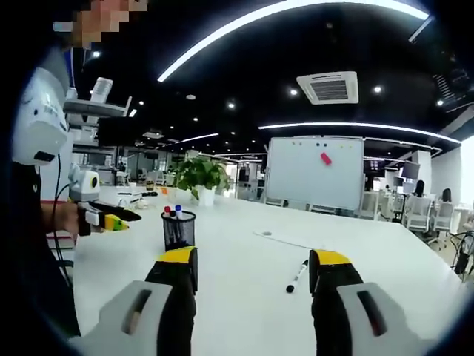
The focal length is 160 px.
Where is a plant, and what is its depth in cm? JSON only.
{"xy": [200, 170], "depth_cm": 85.2}
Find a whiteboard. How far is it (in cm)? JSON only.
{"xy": [300, 177], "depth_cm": 136.8}
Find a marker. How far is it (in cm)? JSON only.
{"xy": [292, 285], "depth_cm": 23.6}
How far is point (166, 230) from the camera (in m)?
0.313
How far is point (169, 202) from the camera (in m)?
0.919
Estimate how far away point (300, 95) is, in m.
2.704
